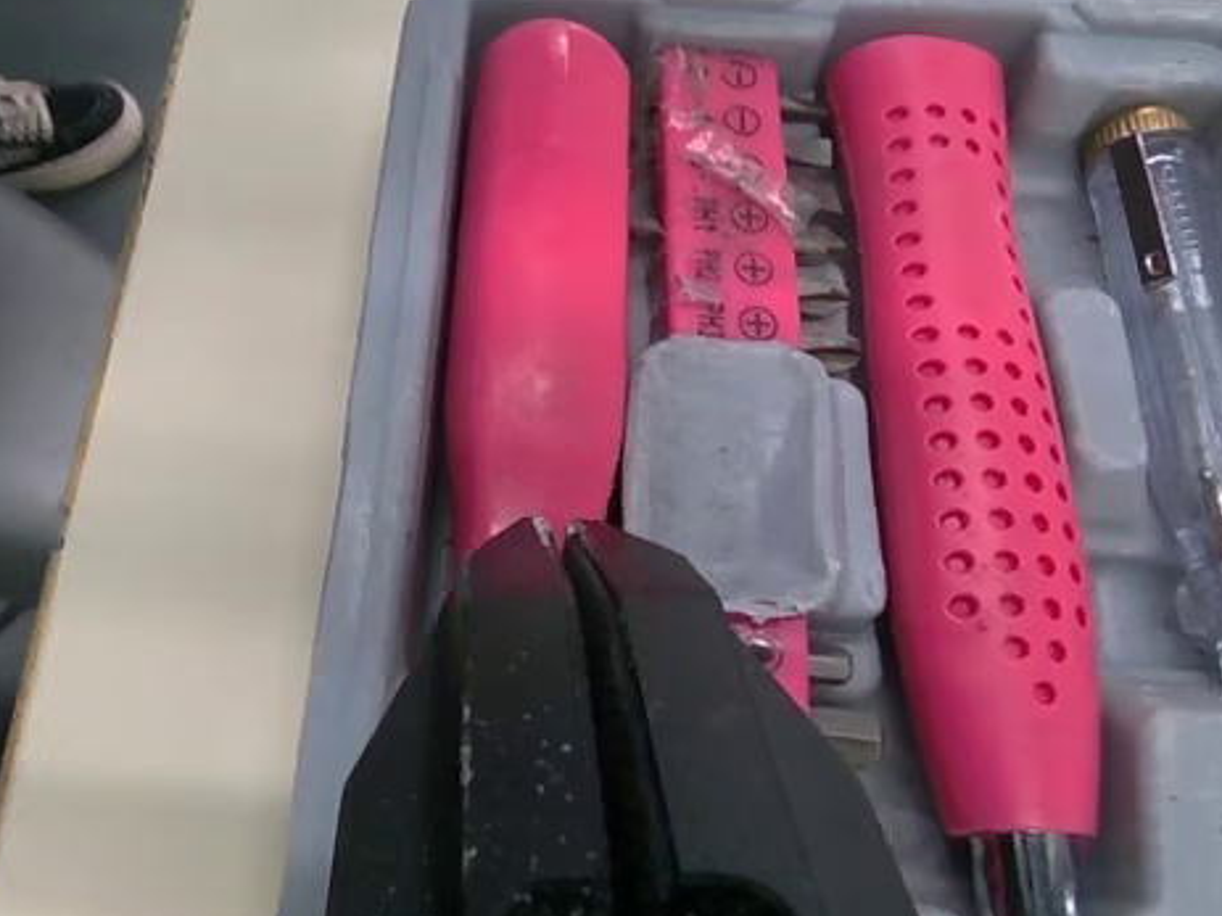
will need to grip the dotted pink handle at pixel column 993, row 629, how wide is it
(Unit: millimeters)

Approx. 20 mm.

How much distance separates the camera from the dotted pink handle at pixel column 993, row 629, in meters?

Approx. 0.107 m.

